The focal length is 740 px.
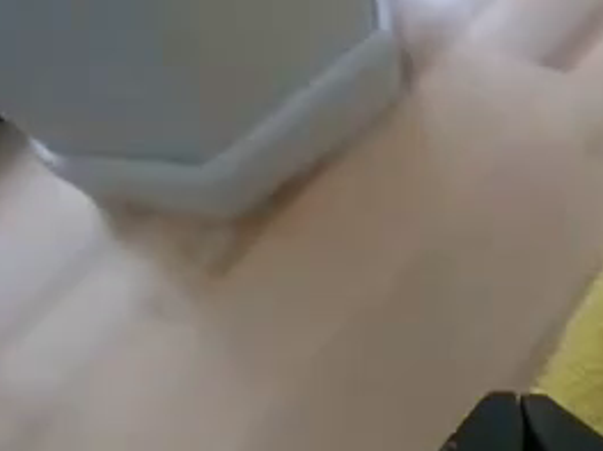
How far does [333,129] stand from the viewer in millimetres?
228

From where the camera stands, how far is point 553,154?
20.0cm

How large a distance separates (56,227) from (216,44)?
10.6 centimetres

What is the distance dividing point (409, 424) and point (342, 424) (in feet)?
0.056

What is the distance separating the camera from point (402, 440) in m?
0.168

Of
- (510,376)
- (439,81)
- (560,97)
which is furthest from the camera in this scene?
(439,81)

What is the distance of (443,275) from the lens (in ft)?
0.625

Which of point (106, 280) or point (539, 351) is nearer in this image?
point (539, 351)

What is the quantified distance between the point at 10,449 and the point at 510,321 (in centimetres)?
14.0

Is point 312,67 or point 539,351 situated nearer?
point 539,351

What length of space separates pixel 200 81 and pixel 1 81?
52 mm

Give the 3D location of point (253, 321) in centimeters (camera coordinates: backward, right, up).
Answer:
(-20.9, -1.2, -2.6)

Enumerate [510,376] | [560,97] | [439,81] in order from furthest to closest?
[439,81]
[560,97]
[510,376]

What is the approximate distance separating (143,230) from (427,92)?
0.326ft

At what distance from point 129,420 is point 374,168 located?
9.8 cm

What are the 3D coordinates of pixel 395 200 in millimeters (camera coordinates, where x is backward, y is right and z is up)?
(-214, 27, 7)

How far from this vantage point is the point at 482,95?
22.5 centimetres

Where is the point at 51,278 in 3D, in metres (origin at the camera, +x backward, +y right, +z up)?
(-0.253, -0.076, -0.017)

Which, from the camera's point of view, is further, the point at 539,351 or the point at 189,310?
the point at 189,310

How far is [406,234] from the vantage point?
0.671 feet

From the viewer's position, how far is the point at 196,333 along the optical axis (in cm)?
21.5

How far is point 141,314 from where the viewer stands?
0.228 metres

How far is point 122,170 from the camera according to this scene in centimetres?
23.4
